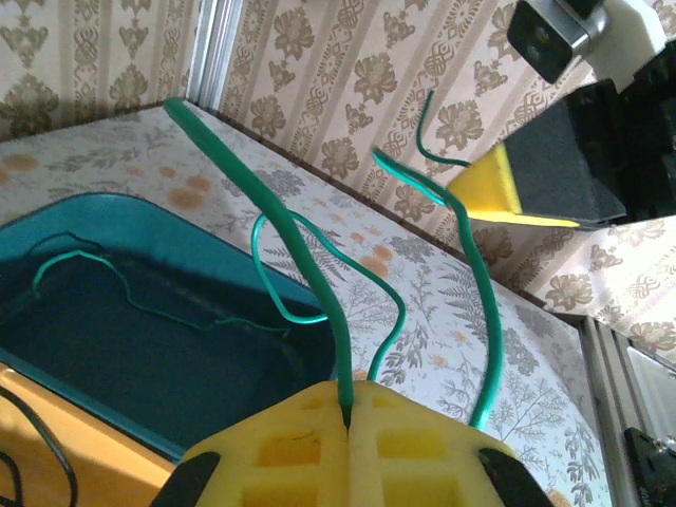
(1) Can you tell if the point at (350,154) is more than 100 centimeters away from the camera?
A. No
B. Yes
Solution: A. No
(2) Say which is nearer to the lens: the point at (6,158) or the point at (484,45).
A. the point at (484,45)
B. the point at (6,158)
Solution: B. the point at (6,158)
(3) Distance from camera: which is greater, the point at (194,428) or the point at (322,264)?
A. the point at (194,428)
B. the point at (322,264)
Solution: B. the point at (322,264)
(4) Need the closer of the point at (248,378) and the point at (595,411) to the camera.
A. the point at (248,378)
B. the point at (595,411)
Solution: A. the point at (248,378)
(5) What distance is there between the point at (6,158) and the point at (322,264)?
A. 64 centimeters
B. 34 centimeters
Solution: B. 34 centimeters
